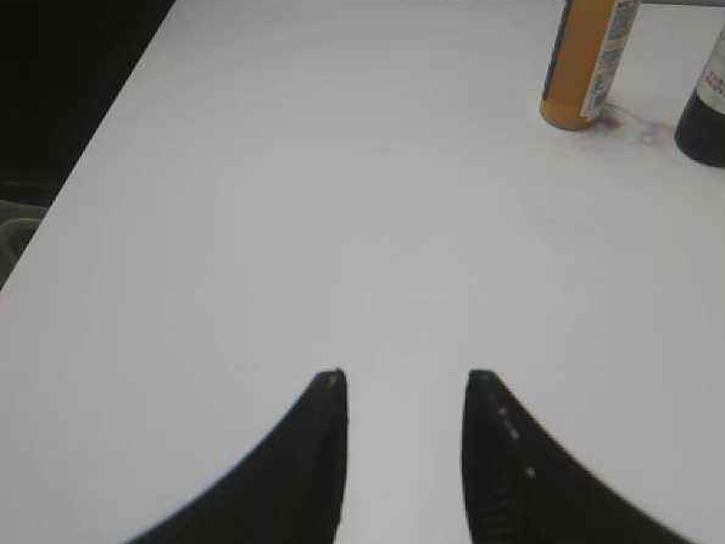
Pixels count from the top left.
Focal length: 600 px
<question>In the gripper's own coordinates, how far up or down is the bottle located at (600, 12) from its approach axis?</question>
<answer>0.085 meters up</answer>
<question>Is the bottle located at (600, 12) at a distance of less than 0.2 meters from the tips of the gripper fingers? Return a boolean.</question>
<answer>false</answer>
